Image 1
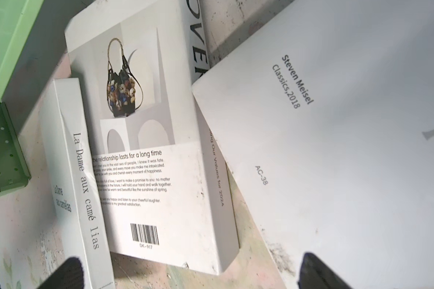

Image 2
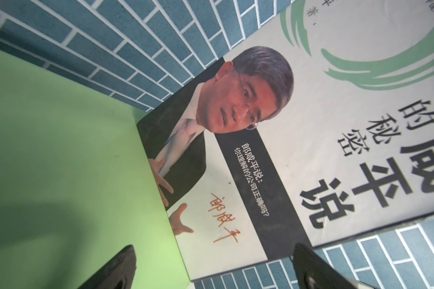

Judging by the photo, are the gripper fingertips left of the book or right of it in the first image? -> right
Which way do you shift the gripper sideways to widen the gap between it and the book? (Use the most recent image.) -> left
